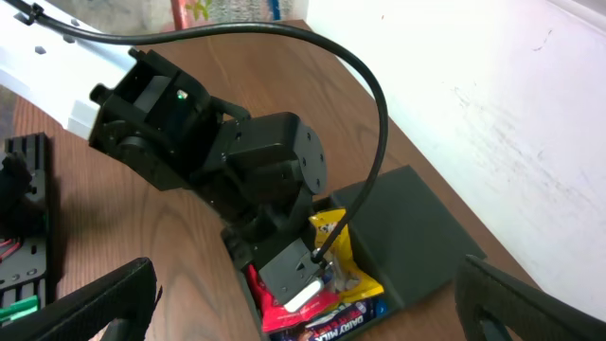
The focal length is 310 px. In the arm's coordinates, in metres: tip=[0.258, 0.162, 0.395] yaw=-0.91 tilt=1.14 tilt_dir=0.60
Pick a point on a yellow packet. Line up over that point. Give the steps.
Yellow packet: pixel (361, 287)
Where the gripper would land: below the picture
Gap right in the picture ≈ 0.133 m
Gap up in the picture ≈ 0.122 m
Picture right, in the arm's axes = (cos(yaw), sin(yaw)) = (cos(-0.91), sin(-0.91)) = (0.614, -0.790)
Picture up, in the arm's axes = (-sin(yaw), cos(yaw)) = (0.790, 0.614)
Move = gap right × picture right + gap up × picture up = 0.133 × (0.614, -0.790) + 0.122 × (0.790, 0.614) = (0.178, -0.030) m
Goal = tip + move = (0.258, 0.162) + (0.178, -0.030) = (0.436, 0.132) m
Distance to move = √(0.178² + (-0.030)²) = 0.181 m
Already lined up (within 0.02 m)? 0.181 ≥ 0.02, so no
